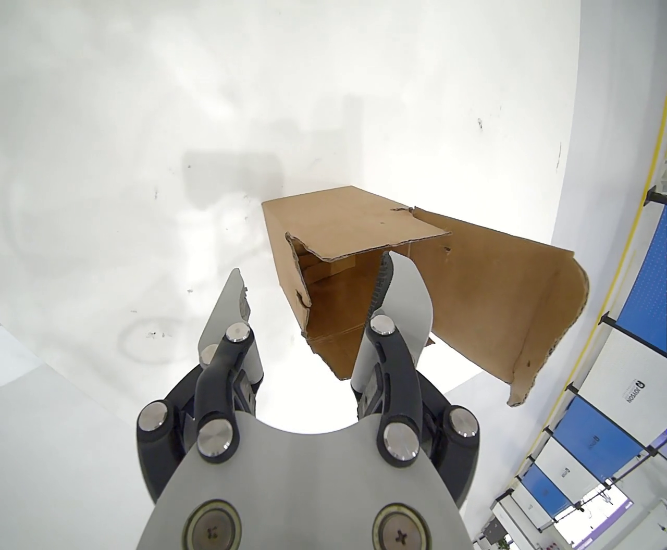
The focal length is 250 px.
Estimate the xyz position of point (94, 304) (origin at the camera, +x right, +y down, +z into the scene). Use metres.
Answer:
(-0.176, 0.027, 0.195)

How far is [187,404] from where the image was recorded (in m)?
0.076

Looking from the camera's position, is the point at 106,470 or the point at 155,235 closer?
the point at 155,235

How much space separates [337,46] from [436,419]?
0.223 meters

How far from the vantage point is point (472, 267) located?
4.81 inches

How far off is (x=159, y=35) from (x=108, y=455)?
1869 mm

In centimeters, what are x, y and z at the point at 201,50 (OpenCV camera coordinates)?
(-7.0, -13.6, 14.6)

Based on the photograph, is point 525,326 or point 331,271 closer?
point 525,326

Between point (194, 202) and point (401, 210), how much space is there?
148mm

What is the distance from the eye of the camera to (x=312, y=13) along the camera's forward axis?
0.501ft

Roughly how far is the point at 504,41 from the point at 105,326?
1.403ft

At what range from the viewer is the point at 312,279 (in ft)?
0.756

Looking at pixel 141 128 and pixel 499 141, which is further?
pixel 499 141

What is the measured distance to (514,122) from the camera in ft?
0.776

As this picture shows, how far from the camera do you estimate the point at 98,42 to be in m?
0.129

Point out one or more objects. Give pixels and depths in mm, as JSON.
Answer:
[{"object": "brown carton", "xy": [340, 220], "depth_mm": 145}]

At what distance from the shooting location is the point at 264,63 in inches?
6.24

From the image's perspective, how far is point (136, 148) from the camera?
15.9 centimetres
